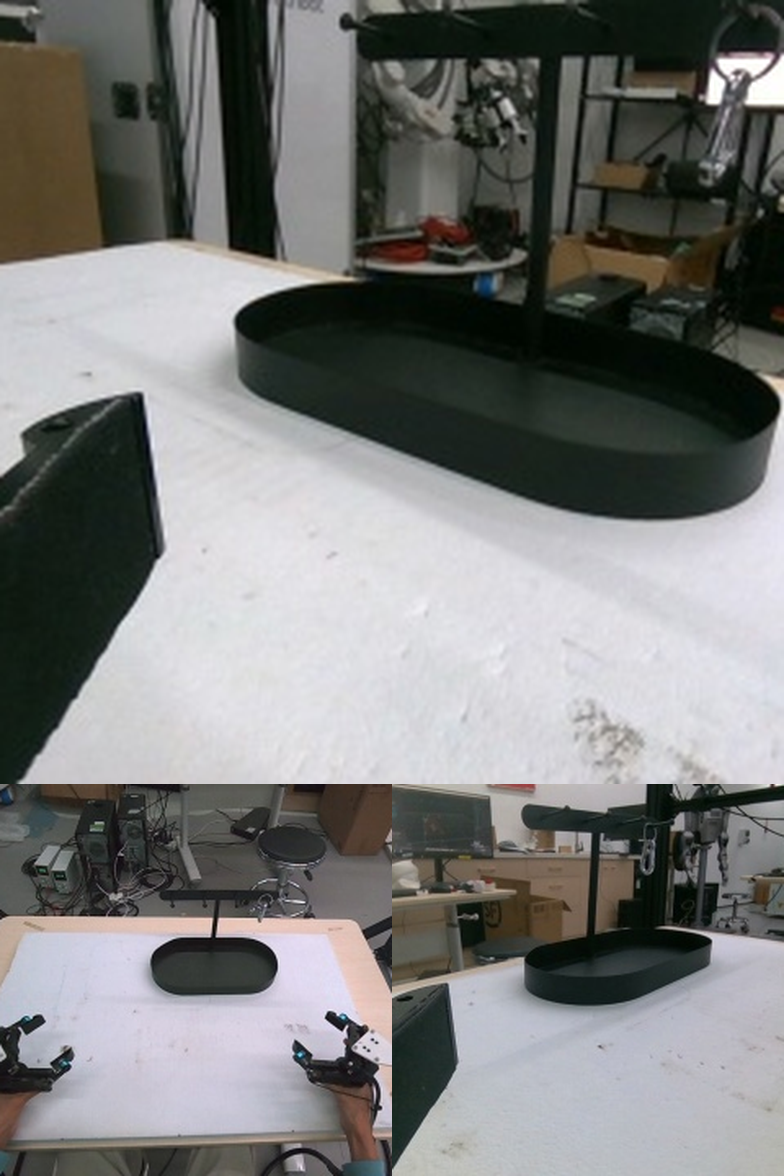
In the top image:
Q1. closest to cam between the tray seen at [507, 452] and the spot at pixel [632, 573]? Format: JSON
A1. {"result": "spot at pixel [632, 573]"}

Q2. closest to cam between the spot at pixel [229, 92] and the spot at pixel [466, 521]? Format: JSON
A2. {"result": "spot at pixel [466, 521]"}

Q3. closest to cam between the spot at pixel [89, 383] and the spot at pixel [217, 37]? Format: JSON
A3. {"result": "spot at pixel [89, 383]"}

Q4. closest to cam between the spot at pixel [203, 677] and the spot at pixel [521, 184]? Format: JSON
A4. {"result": "spot at pixel [203, 677]"}

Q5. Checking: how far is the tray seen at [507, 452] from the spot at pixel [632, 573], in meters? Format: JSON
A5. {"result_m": 0.068}

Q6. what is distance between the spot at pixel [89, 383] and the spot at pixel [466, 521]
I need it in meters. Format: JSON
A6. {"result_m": 0.232}

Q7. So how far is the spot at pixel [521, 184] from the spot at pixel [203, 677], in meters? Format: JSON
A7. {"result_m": 3.569}

